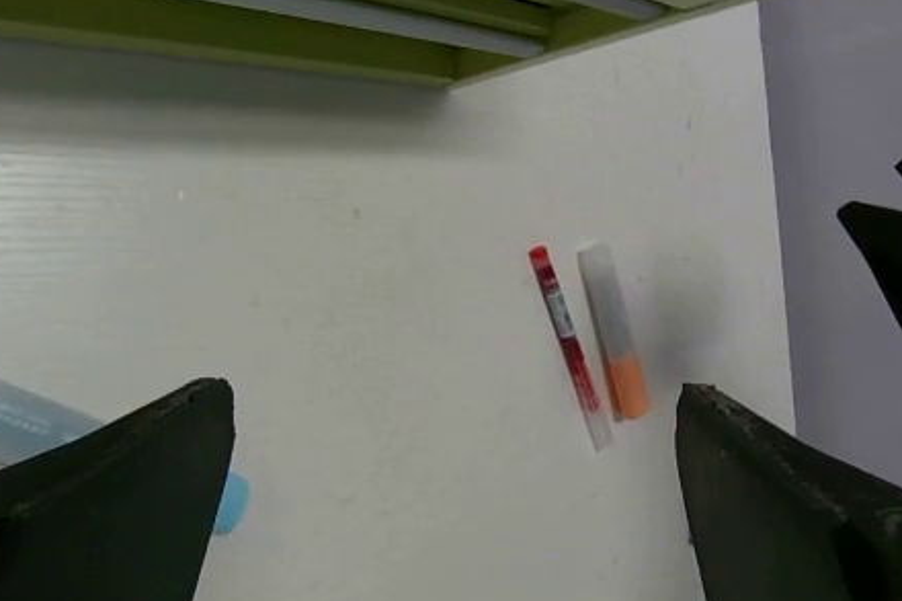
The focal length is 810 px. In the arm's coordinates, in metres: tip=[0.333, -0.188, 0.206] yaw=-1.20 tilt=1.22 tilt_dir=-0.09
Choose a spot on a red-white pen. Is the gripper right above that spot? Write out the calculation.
Red-white pen: pixel (591, 405)
Going straight down, the gripper lands at: (33, 401)
Error right in the picture: about 0.331 m
Error up in the picture: about -0.001 m
Picture right, in the arm's axes = (cos(yaw), sin(yaw)) = (cos(-1.20), sin(-1.20)) = (0.362, -0.932)
Picture up, in the arm's axes = (-sin(yaw), cos(yaw)) = (0.932, 0.362)
Move = error right * picture right + error up * picture up = 0.331 * (0.362, -0.932) + (-0.001) * (0.932, 0.362) = (0.119, -0.309) m
New position = tip + move = (0.333, -0.188) + (0.119, -0.309) = (0.452, -0.497) m
Length of the move = sqrt(0.119^2 + (-0.309)^2) = 0.331 m
Lined up (within 0.02 m)? 0.331 >= 0.02, so no
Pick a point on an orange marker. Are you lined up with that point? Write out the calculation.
Orange marker: pixel (628, 388)
Going straight down, the gripper lands at: (33, 401)
Error right in the picture: about 0.359 m
Error up in the picture: about 0.010 m
Picture right, in the arm's axes = (cos(yaw), sin(yaw)) = (cos(-1.20), sin(-1.20)) = (0.362, -0.932)
Picture up, in the arm's axes = (-sin(yaw), cos(yaw)) = (0.932, 0.362)
Move = error right * picture right + error up * picture up = 0.359 * (0.362, -0.932) + 0.010 * (0.932, 0.362) = (0.139, -0.331) m
New position = tip + move = (0.333, -0.188) + (0.139, -0.331) = (0.472, -0.519) m
Length of the move = sqrt(0.139^2 + (-0.331)^2) = 0.359 m
Lined up (within 0.02 m)? 0.359 >= 0.02, so no
